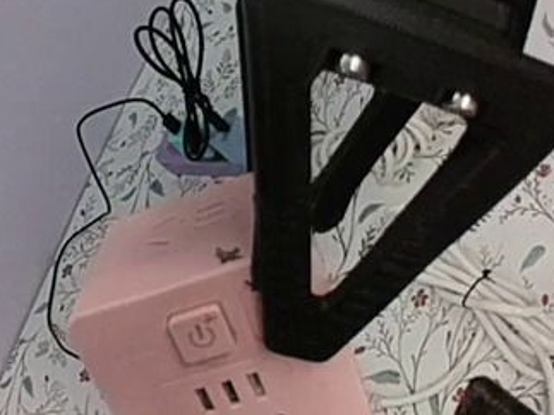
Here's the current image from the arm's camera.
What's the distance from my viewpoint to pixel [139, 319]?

5 inches, roughly.

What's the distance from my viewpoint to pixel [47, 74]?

26 inches, roughly.

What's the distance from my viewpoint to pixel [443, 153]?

20 inches, roughly.

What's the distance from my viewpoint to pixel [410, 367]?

17 inches, roughly.

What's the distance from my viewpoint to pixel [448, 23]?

3 inches, roughly.

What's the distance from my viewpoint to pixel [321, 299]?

5 inches, roughly.

